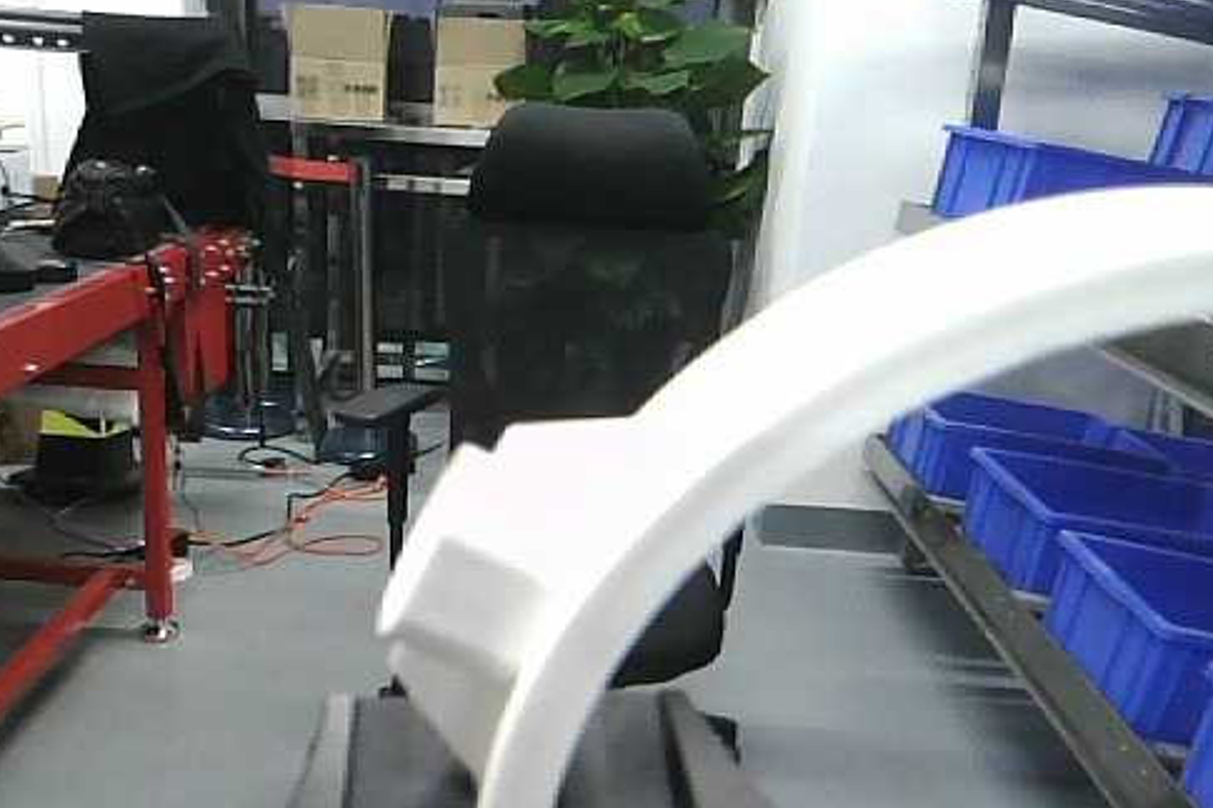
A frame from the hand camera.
Query: Depth to the blue bin located at (1024, 501), please. Use m. No need to be exact. Answer in a sentence.
Result: From where the picture was taken, the blue bin located at (1024, 501) is about 2.0 metres away.
Query: For the cardboard box located at (336, 41), is its width over 0.2 metres? Yes or no?
Result: yes
Query: How far into the scene is the cardboard box located at (336, 41), counting from the camera in m? No need to be exact. Answer in a sentence.
Result: From where the picture was taken, the cardboard box located at (336, 41) is about 3.3 metres away.
Query: How much distance lies between the blue bin located at (1024, 501) and the cardboard box located at (336, 41), point to point in m? No need to be exact. Answer in a sentence.
Result: The blue bin located at (1024, 501) and the cardboard box located at (336, 41) sit about 2.1 metres from each other.
